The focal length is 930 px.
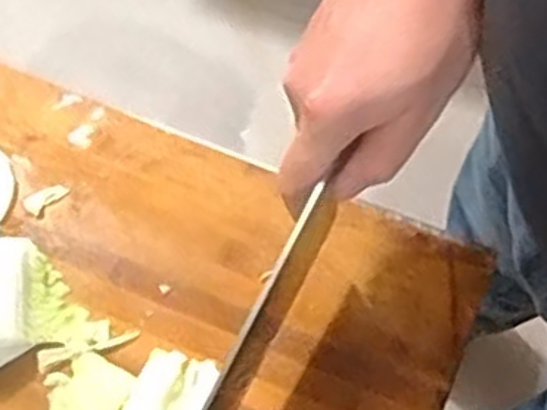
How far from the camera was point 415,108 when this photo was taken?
0.446m

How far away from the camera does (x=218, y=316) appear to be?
0.582 metres

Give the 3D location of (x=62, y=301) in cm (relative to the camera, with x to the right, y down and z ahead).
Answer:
(-13.2, 6.1, 58.3)

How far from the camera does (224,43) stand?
5.589ft

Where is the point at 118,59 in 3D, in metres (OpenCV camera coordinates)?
(-0.274, -0.253, 1.686)

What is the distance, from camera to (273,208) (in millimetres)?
603

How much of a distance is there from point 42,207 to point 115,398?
5.42 inches

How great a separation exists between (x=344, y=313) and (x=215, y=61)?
116.4 cm

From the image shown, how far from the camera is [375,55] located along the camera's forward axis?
0.441 metres

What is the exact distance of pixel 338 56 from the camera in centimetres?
44.8

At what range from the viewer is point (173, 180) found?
62.0 cm

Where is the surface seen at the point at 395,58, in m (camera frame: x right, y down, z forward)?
(0.056, -0.067, 0.438)

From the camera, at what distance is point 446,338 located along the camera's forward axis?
58.7 cm

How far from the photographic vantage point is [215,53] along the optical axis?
66.95 inches
